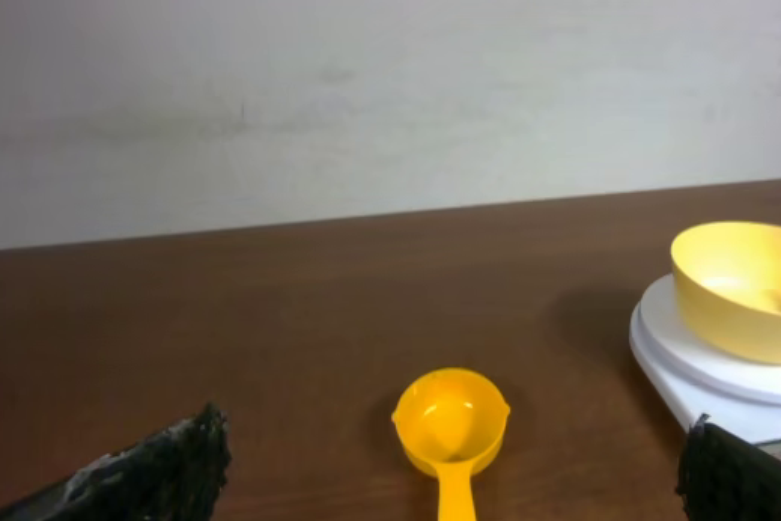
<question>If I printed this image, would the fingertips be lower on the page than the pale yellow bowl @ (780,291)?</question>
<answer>yes</answer>
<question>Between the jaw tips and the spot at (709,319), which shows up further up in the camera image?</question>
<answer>the spot at (709,319)</answer>
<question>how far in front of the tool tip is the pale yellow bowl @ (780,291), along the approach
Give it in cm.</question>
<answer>24.6 centimeters</answer>
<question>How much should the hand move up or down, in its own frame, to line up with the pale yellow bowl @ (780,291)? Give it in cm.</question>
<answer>9.8 centimeters down</answer>
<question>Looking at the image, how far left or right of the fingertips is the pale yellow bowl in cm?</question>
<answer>23.7 centimeters to the right</answer>
